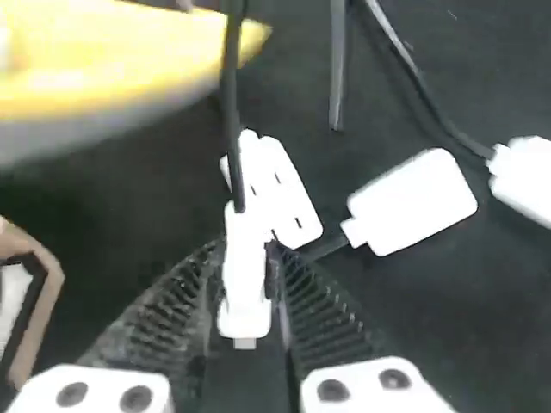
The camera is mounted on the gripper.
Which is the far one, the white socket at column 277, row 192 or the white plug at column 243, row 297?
white socket
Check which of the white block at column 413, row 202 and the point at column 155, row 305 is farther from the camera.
white block at column 413, row 202
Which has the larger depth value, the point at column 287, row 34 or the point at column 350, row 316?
point at column 287, row 34
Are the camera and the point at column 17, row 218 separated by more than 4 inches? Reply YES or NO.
YES
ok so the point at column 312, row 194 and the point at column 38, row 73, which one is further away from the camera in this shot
point at column 312, row 194
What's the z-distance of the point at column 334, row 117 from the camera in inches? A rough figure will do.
7
